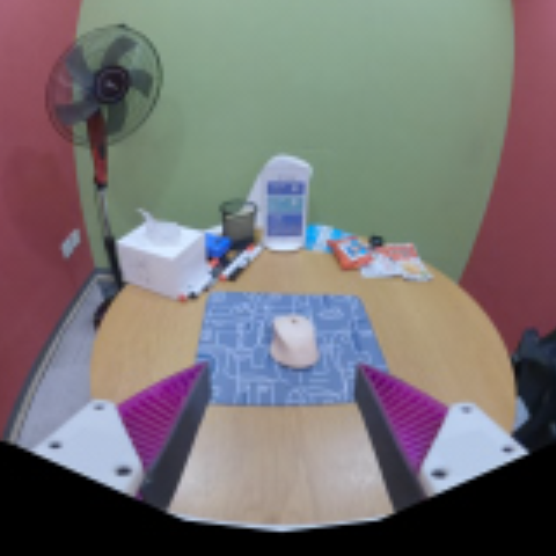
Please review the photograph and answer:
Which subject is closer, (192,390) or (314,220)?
(192,390)

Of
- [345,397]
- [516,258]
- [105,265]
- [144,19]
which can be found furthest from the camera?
[105,265]

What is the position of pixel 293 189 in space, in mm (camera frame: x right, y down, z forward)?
(35, -200, 669)

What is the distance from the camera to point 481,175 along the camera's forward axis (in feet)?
4.657

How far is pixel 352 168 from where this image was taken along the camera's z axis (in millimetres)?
1410

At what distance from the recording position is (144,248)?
52.6 cm

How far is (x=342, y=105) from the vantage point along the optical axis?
122.7cm

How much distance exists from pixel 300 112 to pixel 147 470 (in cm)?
143.3

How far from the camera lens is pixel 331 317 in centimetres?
55.1

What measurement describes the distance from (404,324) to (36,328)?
149.3 centimetres

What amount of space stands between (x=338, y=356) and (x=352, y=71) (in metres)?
1.273

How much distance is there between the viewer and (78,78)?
25.49 inches

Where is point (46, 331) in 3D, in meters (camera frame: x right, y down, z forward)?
(-1.148, 0.293, 1.164)

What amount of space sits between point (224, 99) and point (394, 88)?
31.98 inches

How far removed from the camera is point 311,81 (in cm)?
115.8

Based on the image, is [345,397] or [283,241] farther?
[283,241]

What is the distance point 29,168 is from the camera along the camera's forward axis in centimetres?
91.1

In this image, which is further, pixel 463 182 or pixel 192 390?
pixel 463 182

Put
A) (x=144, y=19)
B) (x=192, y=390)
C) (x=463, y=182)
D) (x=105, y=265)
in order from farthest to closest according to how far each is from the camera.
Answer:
(x=105, y=265)
(x=463, y=182)
(x=144, y=19)
(x=192, y=390)

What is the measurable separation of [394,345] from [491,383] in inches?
8.24

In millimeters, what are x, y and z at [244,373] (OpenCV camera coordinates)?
(-49, 142, 435)

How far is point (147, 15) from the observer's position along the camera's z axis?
889 millimetres

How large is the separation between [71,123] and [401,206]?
5.211 feet
